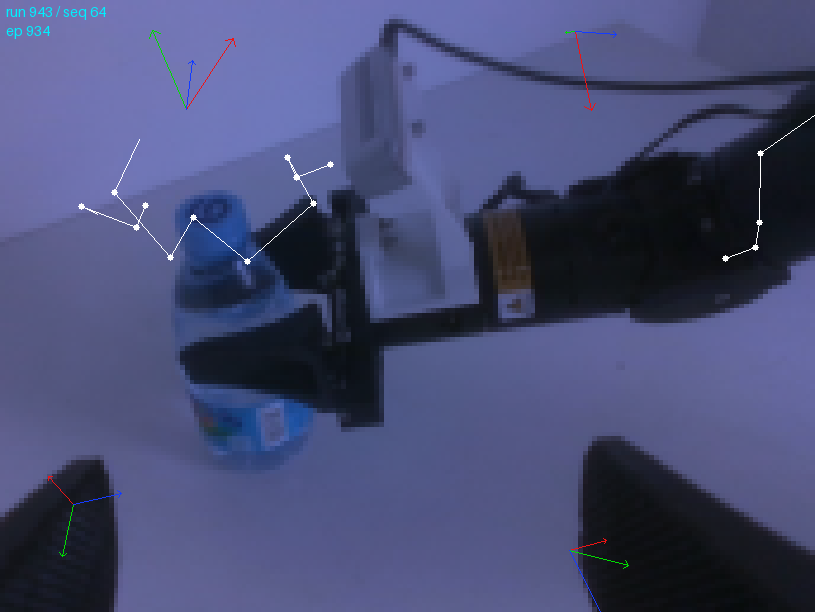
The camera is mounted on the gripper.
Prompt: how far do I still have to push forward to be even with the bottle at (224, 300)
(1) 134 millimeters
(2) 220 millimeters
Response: 2

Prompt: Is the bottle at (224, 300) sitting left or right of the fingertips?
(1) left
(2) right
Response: 1

